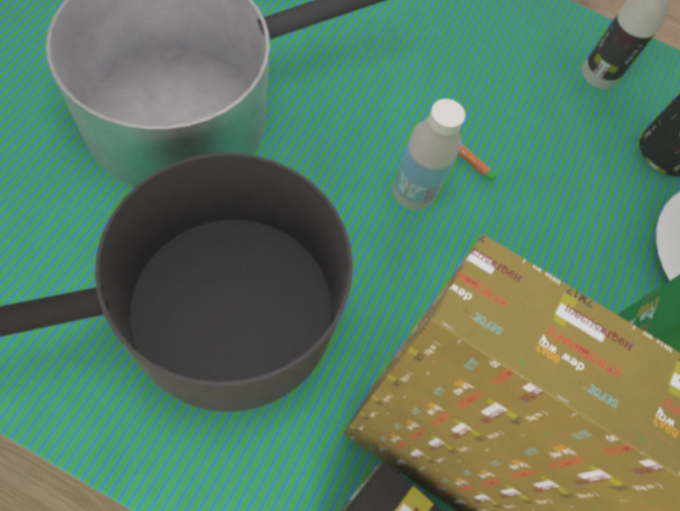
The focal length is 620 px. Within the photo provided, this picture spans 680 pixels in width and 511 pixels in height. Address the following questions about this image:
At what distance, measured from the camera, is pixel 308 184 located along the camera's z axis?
527mm

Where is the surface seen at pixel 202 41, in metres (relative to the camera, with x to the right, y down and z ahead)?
(-0.155, -0.241, 0.699)

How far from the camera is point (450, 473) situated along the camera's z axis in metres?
0.453

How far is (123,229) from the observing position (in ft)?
1.698

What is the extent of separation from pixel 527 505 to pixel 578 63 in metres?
0.577

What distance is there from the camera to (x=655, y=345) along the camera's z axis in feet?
0.910

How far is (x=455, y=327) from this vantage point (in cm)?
27.0

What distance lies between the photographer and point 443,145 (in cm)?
56.6

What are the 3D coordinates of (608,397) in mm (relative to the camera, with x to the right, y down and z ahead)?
(114, 60, 265)

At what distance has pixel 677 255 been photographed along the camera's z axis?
0.668m

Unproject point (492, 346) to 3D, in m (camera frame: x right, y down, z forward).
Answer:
(0.066, 0.039, 0.268)

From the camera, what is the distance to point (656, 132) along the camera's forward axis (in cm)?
69.5

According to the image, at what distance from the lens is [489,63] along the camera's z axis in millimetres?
761

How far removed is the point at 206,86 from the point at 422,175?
27.0 centimetres
